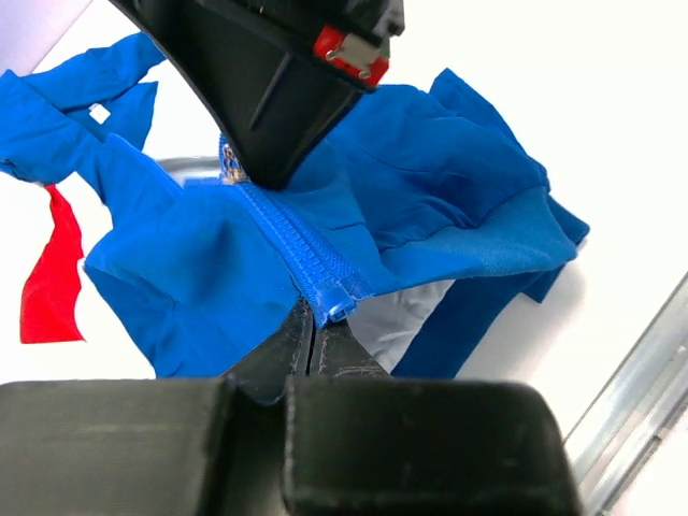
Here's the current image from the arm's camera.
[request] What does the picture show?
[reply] A robot or hand-held gripper is holding a blue fabric item with a zipper above a white surface.
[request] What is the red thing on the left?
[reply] It is a strip of red material that looks like fabric.
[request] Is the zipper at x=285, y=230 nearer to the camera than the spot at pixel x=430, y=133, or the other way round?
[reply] zipper at x=285, y=230
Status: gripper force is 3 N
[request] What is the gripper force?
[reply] The gripper force is 3 N.
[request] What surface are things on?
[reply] A plain white surface
